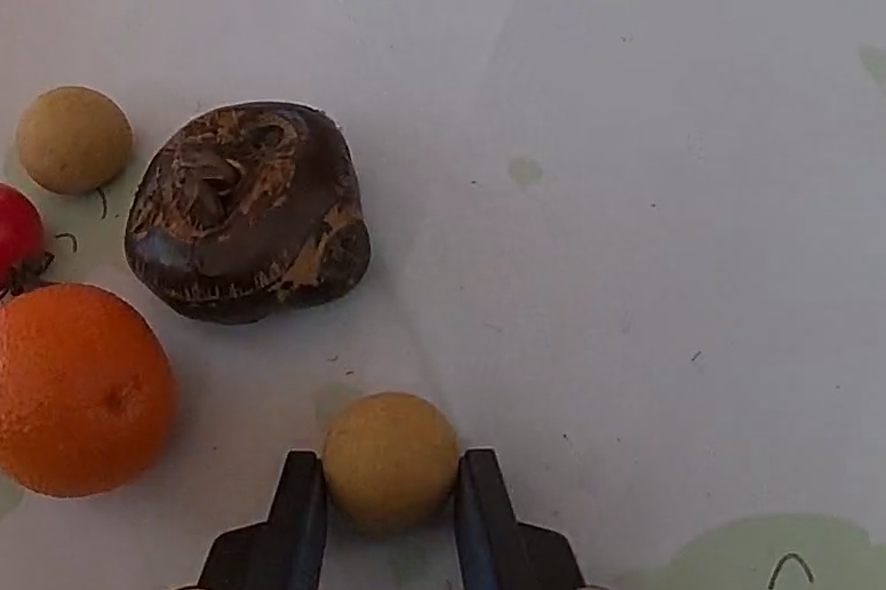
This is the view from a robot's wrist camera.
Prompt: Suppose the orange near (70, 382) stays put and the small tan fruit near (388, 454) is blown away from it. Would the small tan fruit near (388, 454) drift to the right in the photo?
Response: yes

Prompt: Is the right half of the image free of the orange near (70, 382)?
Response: yes

